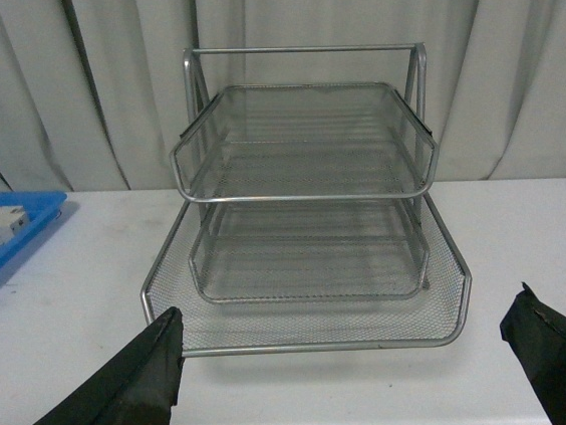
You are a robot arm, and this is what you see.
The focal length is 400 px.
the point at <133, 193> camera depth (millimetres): 736
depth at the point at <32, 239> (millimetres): 621
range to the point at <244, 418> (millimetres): 350
